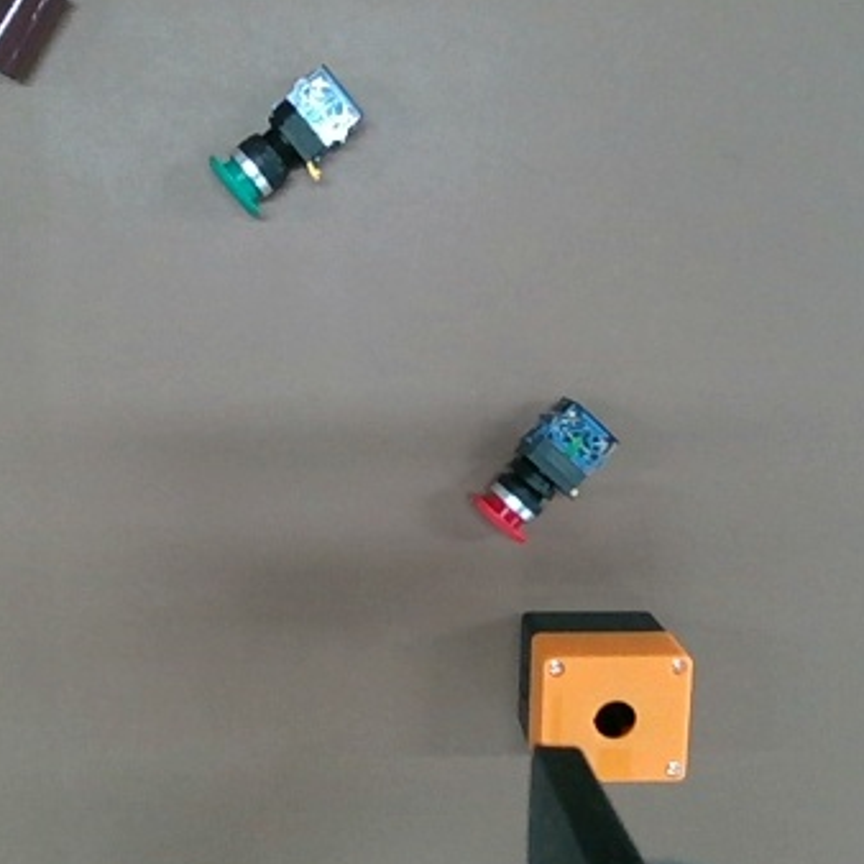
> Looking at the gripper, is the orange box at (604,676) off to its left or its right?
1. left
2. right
2
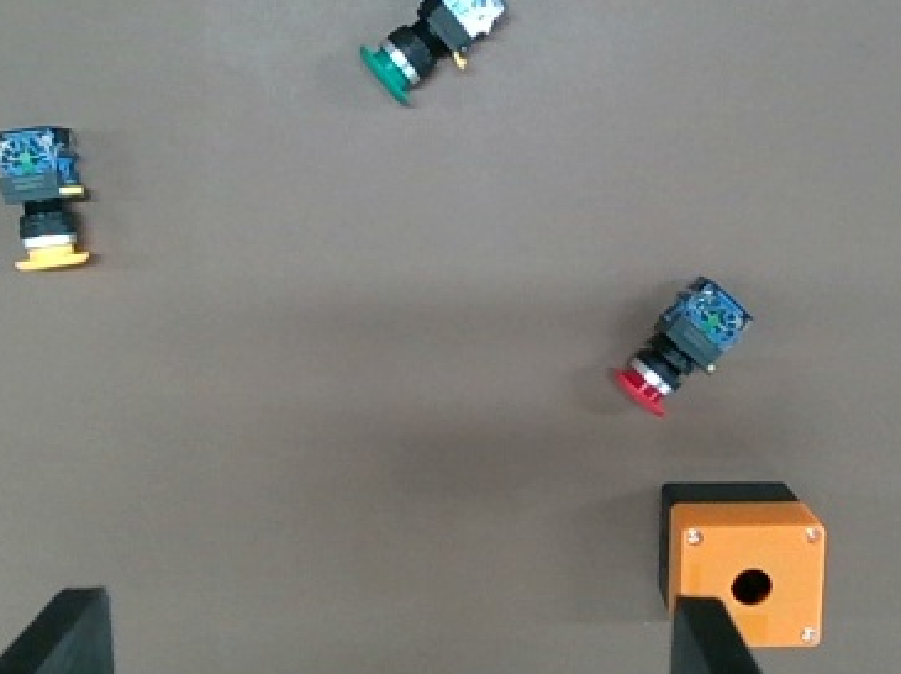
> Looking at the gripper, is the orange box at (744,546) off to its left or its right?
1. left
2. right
2
